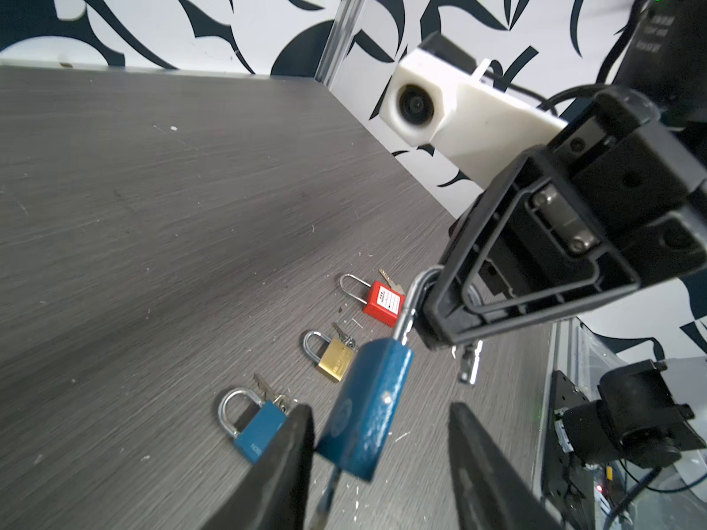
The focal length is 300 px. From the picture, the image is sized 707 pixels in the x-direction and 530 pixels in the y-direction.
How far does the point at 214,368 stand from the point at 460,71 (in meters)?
0.271

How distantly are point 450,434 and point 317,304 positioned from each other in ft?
0.868

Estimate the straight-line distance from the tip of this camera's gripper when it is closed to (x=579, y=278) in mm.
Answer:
91

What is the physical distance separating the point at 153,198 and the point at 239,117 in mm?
214

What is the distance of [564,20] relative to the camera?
17.71 inches

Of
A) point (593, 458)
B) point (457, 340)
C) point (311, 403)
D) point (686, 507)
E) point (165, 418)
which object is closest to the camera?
point (457, 340)

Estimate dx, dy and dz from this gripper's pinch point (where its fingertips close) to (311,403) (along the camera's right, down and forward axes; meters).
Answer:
(-0.045, 0.072, 0.187)

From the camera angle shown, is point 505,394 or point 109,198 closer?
point 109,198

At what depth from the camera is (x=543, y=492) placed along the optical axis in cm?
33.7

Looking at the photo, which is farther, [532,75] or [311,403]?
[532,75]

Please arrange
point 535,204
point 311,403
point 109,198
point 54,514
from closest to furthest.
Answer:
point 535,204
point 54,514
point 311,403
point 109,198

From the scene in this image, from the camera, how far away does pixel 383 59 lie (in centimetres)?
64.8

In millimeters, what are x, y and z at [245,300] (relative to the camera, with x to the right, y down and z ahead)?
(-108, 33, 311)

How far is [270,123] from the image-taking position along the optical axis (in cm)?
50.6

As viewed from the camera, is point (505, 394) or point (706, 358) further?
point (505, 394)

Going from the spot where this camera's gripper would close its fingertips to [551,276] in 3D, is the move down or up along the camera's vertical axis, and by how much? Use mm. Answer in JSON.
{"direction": "up", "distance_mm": 43}

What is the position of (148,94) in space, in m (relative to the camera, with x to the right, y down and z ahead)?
(-0.272, -0.215, 0.413)

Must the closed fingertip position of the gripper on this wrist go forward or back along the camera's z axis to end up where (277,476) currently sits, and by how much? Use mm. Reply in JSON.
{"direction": "back", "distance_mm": 28}

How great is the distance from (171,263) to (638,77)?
367 millimetres

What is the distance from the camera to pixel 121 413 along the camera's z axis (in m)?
0.225

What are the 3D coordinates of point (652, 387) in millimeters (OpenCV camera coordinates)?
(332, 127, 304)

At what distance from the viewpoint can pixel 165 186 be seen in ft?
1.129

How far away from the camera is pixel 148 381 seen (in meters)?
0.241

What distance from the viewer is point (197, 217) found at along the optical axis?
1.117 feet

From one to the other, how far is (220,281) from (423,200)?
16.86 inches

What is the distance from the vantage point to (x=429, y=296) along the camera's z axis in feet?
0.326

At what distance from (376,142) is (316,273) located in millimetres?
399
